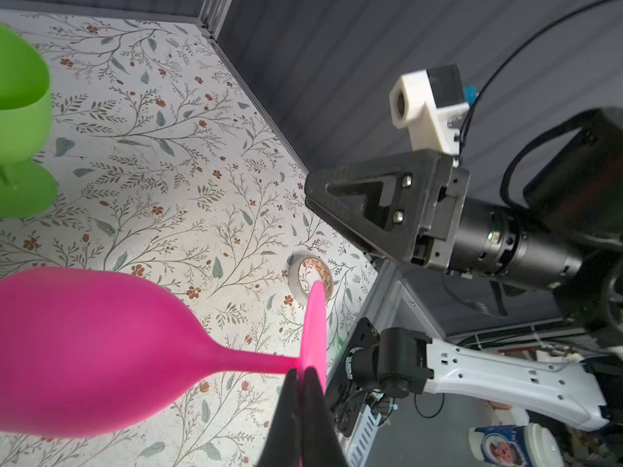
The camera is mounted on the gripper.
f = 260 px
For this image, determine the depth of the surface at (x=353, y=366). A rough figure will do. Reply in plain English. Depth: 469 millimeters.
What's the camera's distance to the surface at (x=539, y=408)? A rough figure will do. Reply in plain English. 345 millimeters from the camera.
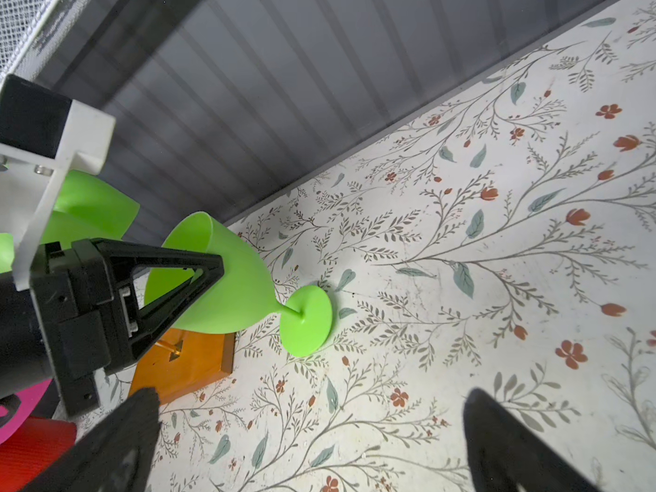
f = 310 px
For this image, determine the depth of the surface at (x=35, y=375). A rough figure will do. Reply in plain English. Depth: 149 millimeters.
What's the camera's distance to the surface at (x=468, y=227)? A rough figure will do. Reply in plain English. 319 millimeters from the camera.
